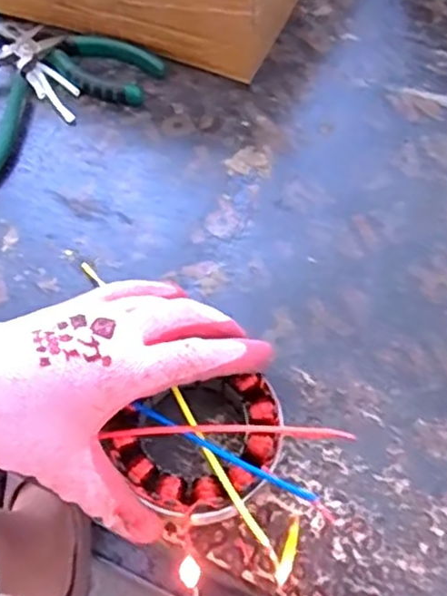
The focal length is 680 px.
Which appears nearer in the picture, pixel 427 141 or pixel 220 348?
pixel 220 348

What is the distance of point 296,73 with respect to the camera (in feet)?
1.70

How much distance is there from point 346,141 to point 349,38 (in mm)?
110

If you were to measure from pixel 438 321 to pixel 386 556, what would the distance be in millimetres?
137

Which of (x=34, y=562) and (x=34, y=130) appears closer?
(x=34, y=130)

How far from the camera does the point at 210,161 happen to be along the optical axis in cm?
46.9

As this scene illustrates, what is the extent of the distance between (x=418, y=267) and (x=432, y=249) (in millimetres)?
17

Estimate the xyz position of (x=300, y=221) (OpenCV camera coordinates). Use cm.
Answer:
(5.0, -5.0, 44.1)

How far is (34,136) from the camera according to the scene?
48.1cm

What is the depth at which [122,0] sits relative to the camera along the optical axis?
47.2 centimetres

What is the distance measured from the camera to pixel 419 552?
0.34 meters

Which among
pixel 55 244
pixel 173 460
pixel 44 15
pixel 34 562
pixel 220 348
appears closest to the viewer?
pixel 220 348

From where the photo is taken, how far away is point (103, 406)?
30.4 centimetres

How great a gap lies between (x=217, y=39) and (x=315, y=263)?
18.1cm

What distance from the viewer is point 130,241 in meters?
0.43

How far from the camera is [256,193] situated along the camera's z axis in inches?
17.80

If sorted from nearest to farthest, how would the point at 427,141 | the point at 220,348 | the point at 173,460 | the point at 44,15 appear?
the point at 220,348
the point at 173,460
the point at 427,141
the point at 44,15

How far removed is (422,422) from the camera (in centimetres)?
37.4

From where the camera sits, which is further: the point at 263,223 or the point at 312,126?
the point at 312,126

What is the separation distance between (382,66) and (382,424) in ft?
0.94

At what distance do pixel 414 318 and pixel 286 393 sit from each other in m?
0.09

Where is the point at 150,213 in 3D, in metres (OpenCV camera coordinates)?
(-0.048, -0.056, 0.444)

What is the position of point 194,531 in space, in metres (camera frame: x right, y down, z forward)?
(-0.014, 0.114, 0.343)
